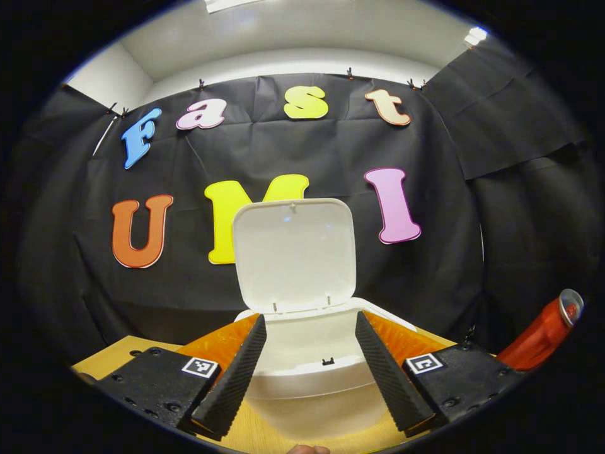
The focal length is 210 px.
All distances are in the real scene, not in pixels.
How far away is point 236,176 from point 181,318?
531 mm

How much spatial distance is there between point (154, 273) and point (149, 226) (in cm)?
17.3

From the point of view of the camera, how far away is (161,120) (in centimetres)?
60.0

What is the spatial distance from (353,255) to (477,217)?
0.652 metres

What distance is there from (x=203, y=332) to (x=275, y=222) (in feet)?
1.617

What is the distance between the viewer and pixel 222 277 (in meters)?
0.527

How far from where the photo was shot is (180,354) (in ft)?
0.215

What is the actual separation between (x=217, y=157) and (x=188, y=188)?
0.493ft

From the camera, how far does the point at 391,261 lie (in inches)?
23.30

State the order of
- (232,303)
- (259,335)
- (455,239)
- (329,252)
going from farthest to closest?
(455,239), (232,303), (329,252), (259,335)

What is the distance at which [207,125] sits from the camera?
622 mm

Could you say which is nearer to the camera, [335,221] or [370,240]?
[335,221]

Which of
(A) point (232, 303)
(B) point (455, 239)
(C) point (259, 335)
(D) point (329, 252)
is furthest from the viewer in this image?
(B) point (455, 239)

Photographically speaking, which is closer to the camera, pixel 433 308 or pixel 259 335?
pixel 259 335

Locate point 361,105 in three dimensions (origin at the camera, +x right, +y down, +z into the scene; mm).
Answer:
(240, -583, 680)

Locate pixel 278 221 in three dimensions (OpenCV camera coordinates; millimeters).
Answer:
(-33, -8, 278)

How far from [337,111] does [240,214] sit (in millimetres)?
692

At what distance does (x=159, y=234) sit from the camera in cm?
52.9

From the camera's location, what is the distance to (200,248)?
541 mm

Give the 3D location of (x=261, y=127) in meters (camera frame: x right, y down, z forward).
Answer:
(-0.152, -0.411, 0.646)

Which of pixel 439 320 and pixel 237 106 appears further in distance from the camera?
pixel 237 106

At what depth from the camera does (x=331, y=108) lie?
0.683 m

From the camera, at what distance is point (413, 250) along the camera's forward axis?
0.593 meters
